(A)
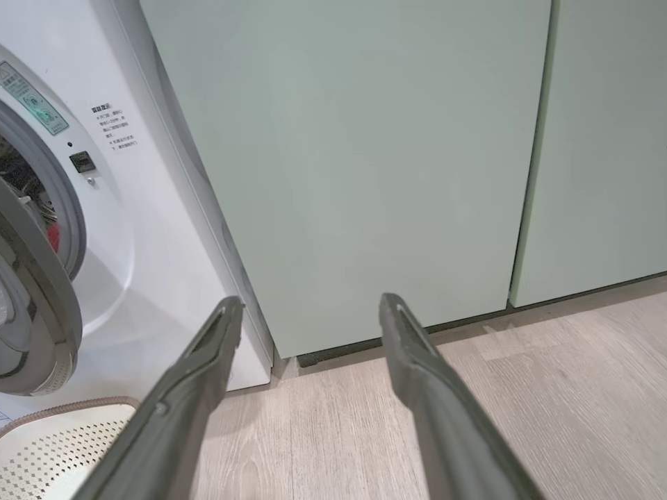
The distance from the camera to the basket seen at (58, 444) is 515 millimetres.
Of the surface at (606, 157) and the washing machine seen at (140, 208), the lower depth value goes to the washing machine seen at (140, 208).
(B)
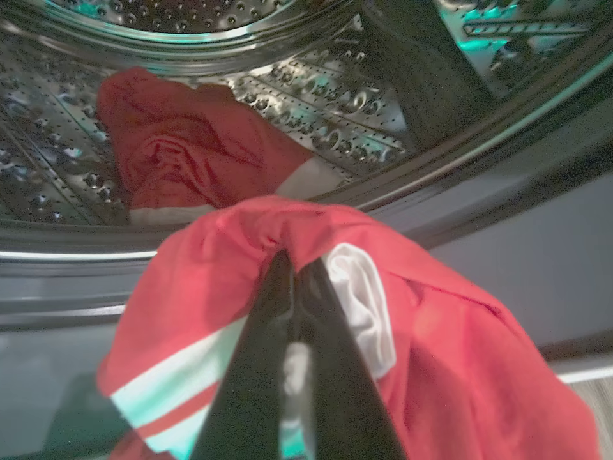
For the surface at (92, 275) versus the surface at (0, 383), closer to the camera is the surface at (0, 383).
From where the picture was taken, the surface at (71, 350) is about 125 millimetres away.
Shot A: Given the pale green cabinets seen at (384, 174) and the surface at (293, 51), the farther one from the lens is the pale green cabinets seen at (384, 174).
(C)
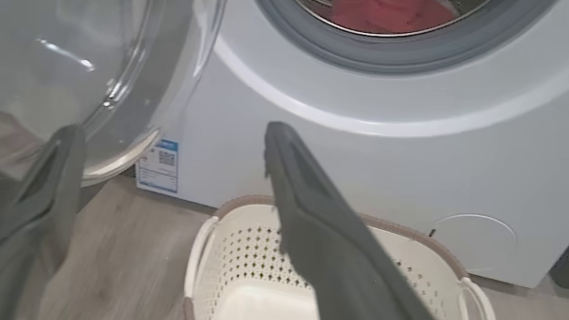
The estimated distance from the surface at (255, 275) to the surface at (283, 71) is 293 millimetres.
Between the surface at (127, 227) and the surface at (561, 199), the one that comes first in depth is the surface at (561, 199).
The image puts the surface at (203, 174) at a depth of 706 millimetres.
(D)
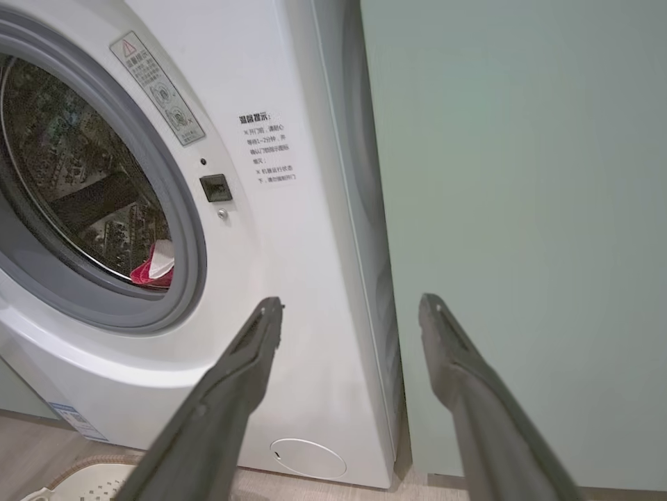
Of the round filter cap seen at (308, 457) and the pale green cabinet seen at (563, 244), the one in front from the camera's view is the pale green cabinet.
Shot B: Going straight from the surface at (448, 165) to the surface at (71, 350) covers 186 millimetres.
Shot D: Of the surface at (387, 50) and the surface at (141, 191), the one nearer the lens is the surface at (387, 50).
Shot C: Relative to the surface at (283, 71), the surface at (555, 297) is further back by 191 millimetres.
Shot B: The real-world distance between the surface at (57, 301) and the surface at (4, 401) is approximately 40 millimetres.
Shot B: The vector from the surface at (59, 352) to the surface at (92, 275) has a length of 37 millimetres.
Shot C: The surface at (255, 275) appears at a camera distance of 686 millimetres.
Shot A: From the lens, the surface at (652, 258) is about 597 millimetres away.
